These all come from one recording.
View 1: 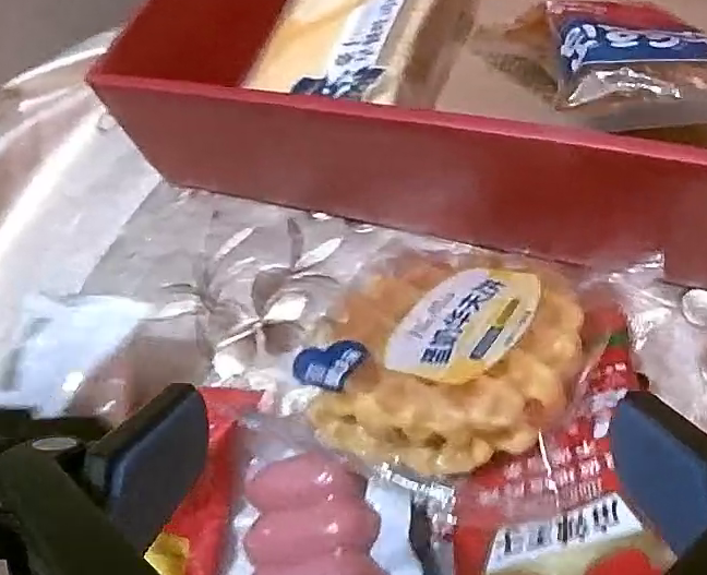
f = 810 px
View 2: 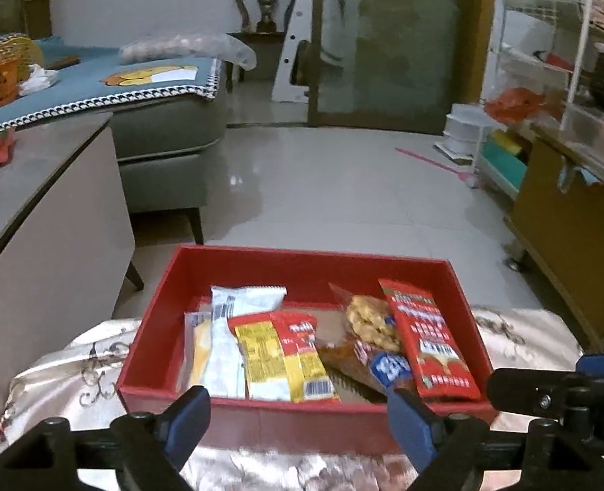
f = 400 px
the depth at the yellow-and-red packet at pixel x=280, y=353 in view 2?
29.4 cm.

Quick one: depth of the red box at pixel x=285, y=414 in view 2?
24.2 cm.

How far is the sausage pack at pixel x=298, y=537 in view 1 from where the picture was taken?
22.4 cm.

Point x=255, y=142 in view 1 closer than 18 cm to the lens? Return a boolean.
False

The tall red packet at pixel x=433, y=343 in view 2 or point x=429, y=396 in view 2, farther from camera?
The tall red packet at pixel x=433, y=343 in view 2.

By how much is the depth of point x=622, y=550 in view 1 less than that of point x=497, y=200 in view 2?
111.7 cm.

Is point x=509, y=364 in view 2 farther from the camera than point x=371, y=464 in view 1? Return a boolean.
True

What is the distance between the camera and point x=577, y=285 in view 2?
65.7 cm.

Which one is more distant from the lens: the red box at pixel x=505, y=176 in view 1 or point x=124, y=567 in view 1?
The red box at pixel x=505, y=176 in view 1.

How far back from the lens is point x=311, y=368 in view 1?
22.0 cm.

